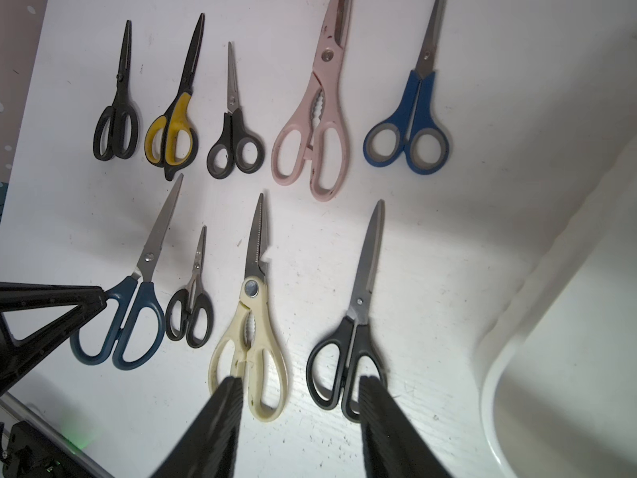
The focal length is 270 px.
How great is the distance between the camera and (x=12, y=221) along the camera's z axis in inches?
14.19

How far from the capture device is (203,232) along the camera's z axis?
0.900 ft

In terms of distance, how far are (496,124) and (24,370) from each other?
36.5 centimetres

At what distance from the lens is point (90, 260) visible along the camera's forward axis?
0.316 m

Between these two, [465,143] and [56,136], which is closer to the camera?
[465,143]

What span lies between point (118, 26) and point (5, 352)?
38.1cm

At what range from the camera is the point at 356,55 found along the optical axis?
0.247m

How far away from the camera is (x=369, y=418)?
82mm

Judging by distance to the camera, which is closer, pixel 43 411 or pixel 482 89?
pixel 482 89

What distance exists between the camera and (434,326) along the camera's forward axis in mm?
219

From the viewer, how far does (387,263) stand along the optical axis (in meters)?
0.231

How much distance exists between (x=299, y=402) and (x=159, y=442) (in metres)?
0.171

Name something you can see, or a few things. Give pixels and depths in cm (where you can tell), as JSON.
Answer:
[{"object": "white storage box", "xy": [575, 331], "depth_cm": 19.6}, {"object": "navy scissors", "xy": [130, 327]}]

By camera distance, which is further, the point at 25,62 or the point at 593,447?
the point at 25,62

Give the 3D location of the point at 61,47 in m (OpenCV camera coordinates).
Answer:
(-0.376, -0.260, 0.356)

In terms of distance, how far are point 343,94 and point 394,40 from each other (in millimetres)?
59

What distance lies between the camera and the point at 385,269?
0.231m

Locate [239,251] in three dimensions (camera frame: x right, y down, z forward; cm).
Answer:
(-8.1, 1.2, 26.5)
